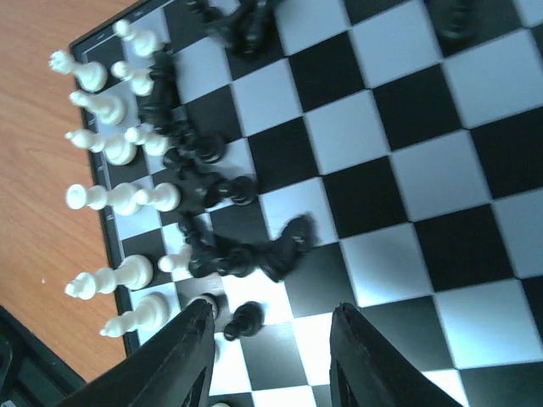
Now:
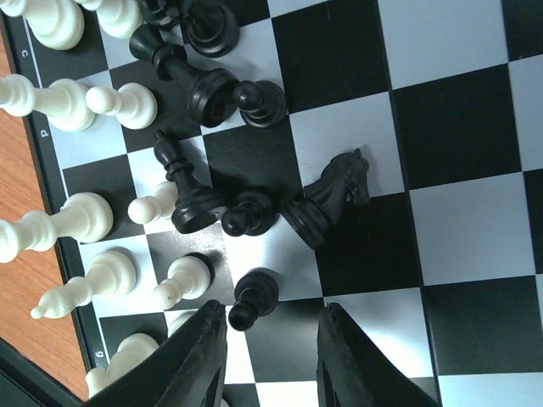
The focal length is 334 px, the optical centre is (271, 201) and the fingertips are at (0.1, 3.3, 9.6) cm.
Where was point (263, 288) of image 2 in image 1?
[250, 315]
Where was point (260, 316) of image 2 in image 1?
[249, 336]
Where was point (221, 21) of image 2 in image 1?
[213, 143]
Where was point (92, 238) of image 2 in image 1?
[138, 286]
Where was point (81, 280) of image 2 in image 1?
[131, 313]
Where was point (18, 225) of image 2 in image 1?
[95, 275]
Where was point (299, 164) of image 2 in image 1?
[267, 227]
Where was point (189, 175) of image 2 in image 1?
[198, 239]
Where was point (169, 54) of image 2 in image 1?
[184, 165]
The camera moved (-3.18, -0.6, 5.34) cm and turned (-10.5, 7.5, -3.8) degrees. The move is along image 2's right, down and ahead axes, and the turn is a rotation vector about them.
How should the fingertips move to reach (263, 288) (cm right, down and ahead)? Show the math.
In image 1: (250, 315)
Lens distortion: small
Without the rotation = (250, 315) rotated by (10.5, -7.5, 3.8) degrees = (202, 248)
Disparity in x = 202 - 263 = -61 px
Pixels from centre = 202 - 271 = -69 px
Depth = (focal length × move right - pixels from centre × move ahead) / disparity = (334 × (-3.18) - (-69) × 5.34) / (-61) = (-1062.12 - (-368.46)) / (-61) = -693.66 / (-61) = 11.4 cm
Right of the camera = (x - centre x) × depth / focal length = (263 - 271) × 11.4 / 334 = -0.3 cm
Down from the camera = (y - centre y) × depth / focal length = (288 - 201) × 11.4 / 334 = 3.0 cm
Offset = (right, down, depth) - fingertips = (-0.3, 3.0, 11.4) - (0.1, 3.3, 9.6) = (-0.4, -0.3, 1.8) cm
Between the fingers? no
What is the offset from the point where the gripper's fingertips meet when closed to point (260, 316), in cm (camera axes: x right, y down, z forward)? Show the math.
In image 1: (249, 336)
Lens distortion: small
Without the rotation = (249, 336) rotated by (10.5, -7.5, 3.8) degrees = (200, 268)
Disparity in x = 200 - 260 = -60 px
Pixels from centre = 200 - 271 = -71 px
Depth = (focal length × move right - pixels from centre × move ahead) / disparity = (334 × (-3.18) - (-71) × 5.34) / (-60) = (-1062.12 - (-379.14)) / (-60) = -682.98 / (-60) = 11.4 cm
Right of the camera = (x - centre x) × depth / focal length = (260 - 271) × 11.4 / 334 = -0.4 cm
Down from the camera = (y - centre y) × depth / focal length = (316 - 201) × 11.4 / 334 = 3.9 cm
Offset = (right, down, depth) - fingertips = (-0.4, 3.9, 11.4) - (0.1, 3.3, 9.6) = (-0.5, 0.6, 1.8) cm
Between the fingers? maybe
